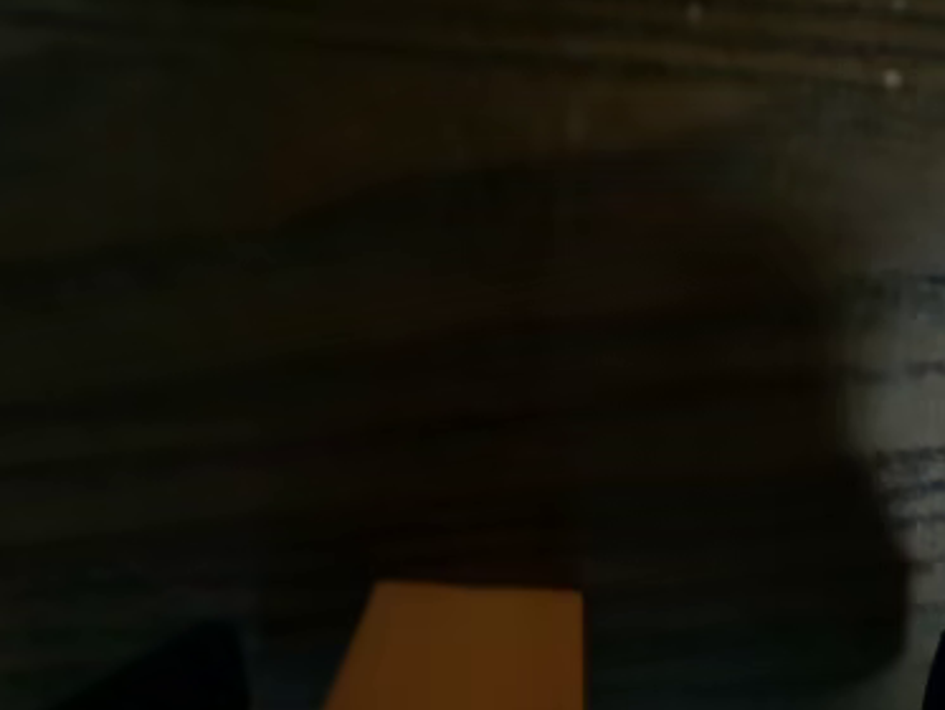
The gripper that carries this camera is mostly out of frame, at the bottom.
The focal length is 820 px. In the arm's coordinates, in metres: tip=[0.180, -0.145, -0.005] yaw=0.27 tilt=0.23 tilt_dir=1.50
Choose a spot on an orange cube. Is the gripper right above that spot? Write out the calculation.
Orange cube: at (457, 701)
Going straight down, the gripper lands at: (577, 676)
Gap right in the picture ≈ -0.013 m
Gap up in the picture ≈ 0.005 m (measured in the arm's xy plane; from this camera angle, the point appears below the landing spot)
Picture right, in the arm's axes = (cos(yaw), sin(yaw)) = (cos(0.27), sin(0.27)) = (0.964, 0.267)
Picture up, in the arm's axes = (-sin(yaw), cos(yaw)) = (-0.267, 0.964)
Move = gap right * picture right + gap up * picture up = -0.013 * (0.964, 0.267) + 0.005 * (-0.267, 0.964) = (-0.014, 0.001) m
Goal = tip + move = (0.180, -0.145) + (-0.014, 0.001) = (0.166, -0.144) m
Length of the move = sqrt((-0.014)^2 + 0.001^2) = 0.014 m
Lined up (within 0.02 m)? 0.014 < 0.02, so yes
